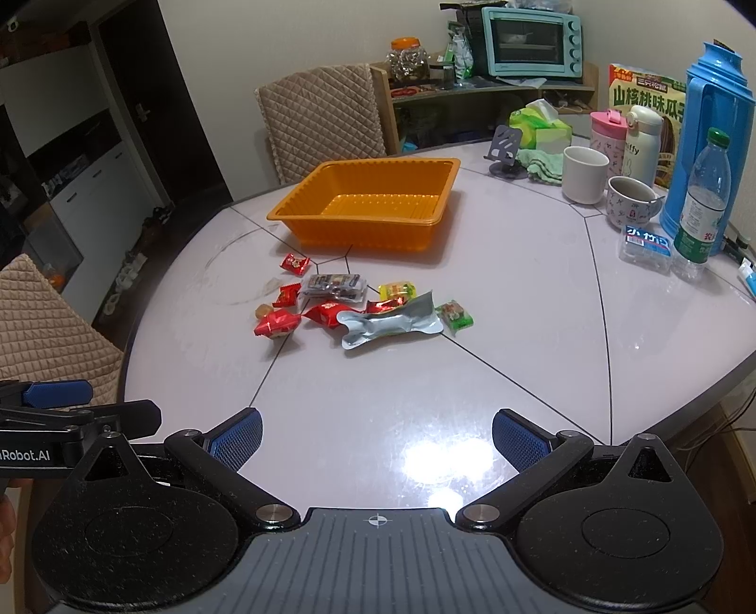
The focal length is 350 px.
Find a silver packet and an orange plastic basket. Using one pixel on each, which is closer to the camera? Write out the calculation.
Silver packet: at (418, 316), depth ≈ 40.8 cm
Orange plastic basket: at (384, 203), depth ≈ 61.9 cm
Comparison: 40.8 < 61.9
Closer: silver packet
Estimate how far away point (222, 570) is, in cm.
4.0
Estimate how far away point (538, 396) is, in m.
0.325
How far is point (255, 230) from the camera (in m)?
0.650
